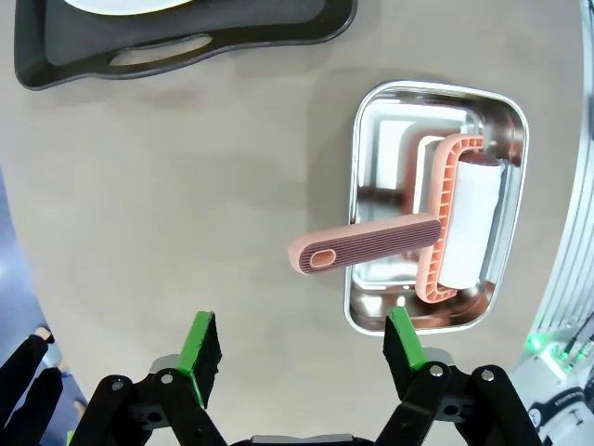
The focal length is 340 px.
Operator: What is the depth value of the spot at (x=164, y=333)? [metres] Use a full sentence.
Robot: The range from the camera to the spot at (x=164, y=333) is 0.322 metres.
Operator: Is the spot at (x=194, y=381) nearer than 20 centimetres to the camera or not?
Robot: yes
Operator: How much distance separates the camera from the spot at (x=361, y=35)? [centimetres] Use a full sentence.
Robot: The camera is separated from the spot at (x=361, y=35) by 21.9 centimetres.
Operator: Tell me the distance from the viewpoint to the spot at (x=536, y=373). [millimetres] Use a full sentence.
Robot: The distance from the camera to the spot at (x=536, y=373) is 481 millimetres.
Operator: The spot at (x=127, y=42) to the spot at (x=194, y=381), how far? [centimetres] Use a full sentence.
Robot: The 3D distance between the spot at (x=127, y=42) and the spot at (x=194, y=381) comes to 25.3 centimetres.
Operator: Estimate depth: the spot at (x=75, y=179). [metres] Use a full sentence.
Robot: The distance from the camera to the spot at (x=75, y=179) is 0.261 metres.
